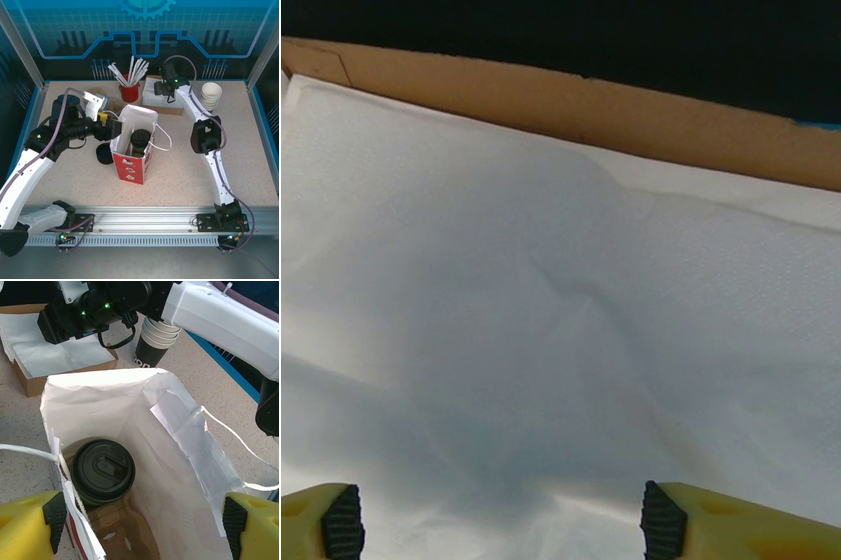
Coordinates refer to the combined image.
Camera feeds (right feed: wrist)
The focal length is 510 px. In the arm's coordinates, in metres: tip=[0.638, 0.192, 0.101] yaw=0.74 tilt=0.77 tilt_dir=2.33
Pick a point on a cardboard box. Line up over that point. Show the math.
Cardboard box: pixel (596, 98)
Spot straight below the gripper: (503, 501)
Error right in the image ≈ 0.029 m
Error up in the image ≈ 0.110 m
Image right, in the arm's axes = (cos(yaw), sin(yaw)) = (cos(0.74), sin(0.74)) = (0.738, 0.674)
Image up, in the arm's axes = (-sin(yaw), cos(yaw)) = (-0.674, 0.738)
Move = error right · image right + error up · image up = 0.029 · (0.738, 0.674) + 0.110 · (-0.674, 0.738) = (-0.053, 0.101) m
Goal = tip + move = (0.638, 0.192) + (-0.053, 0.101) = (0.585, 0.293) m
Length of the move = √((-0.053)² + 0.101²) = 0.114 m
Lined up to begin with (within 0.02 m)? 0.114 ≥ 0.02, so no
